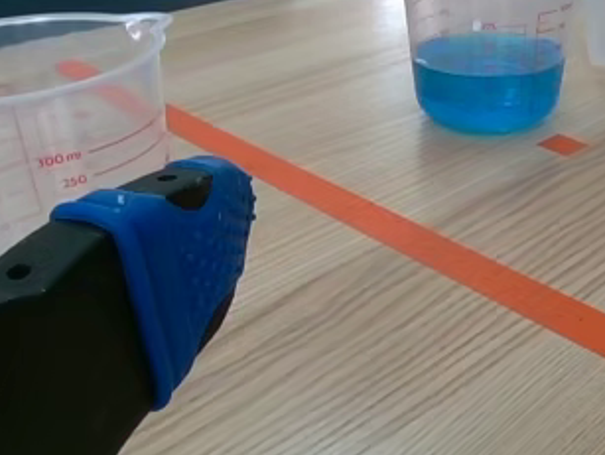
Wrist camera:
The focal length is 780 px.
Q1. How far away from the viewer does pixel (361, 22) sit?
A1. 23.3 inches

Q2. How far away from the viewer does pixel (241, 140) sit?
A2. 15.8 inches

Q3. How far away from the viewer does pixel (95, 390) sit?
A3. 3.6 inches

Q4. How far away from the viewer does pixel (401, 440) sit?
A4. 8.3 inches

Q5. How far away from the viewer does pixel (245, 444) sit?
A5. 8.6 inches

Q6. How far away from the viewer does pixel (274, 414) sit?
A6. 8.9 inches

